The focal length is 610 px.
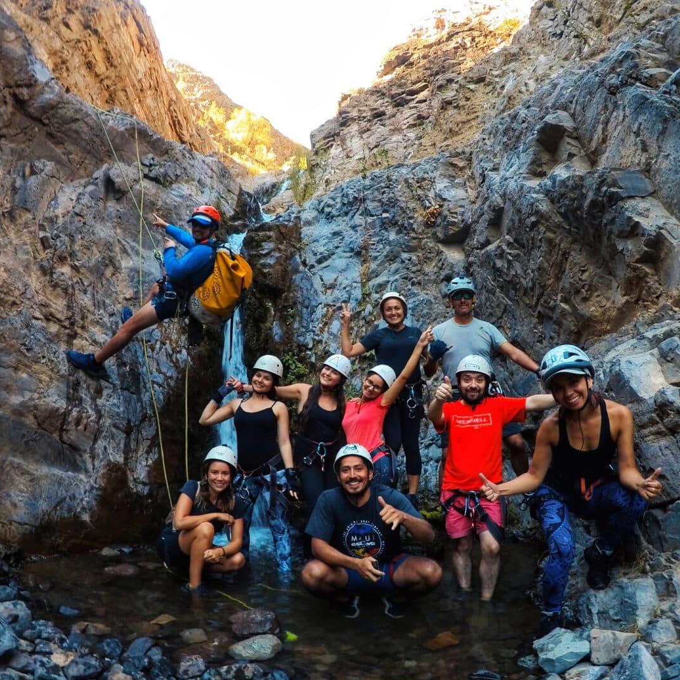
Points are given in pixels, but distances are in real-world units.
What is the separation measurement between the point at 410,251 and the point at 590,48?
4408 mm

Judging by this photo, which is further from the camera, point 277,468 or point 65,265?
point 65,265

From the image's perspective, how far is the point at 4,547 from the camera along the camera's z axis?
6120mm

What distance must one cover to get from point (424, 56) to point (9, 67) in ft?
40.9

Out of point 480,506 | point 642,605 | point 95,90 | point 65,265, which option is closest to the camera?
point 642,605

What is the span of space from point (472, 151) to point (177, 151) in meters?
5.70

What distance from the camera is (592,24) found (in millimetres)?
10615

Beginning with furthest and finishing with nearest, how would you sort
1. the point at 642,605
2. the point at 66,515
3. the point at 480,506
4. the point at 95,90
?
the point at 95,90
the point at 66,515
the point at 480,506
the point at 642,605

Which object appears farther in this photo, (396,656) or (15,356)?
(15,356)

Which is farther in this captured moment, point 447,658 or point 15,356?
point 15,356

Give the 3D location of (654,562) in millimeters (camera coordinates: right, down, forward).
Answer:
(2500, 1770, 4825)

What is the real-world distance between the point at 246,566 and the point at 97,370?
309cm

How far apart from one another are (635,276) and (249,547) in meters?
5.50

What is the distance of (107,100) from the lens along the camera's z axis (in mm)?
14071

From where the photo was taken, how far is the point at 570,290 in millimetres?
7712

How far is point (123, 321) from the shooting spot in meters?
8.45

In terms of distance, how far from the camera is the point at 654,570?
479cm

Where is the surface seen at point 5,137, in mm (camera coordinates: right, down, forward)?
(-4810, -2905, 8918)

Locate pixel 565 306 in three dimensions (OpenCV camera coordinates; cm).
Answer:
(285, -42, 774)

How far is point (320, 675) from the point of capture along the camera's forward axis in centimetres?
447

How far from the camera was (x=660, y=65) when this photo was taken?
746cm

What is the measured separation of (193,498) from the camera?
19.8 ft

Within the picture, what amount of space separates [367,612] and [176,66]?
5708 centimetres
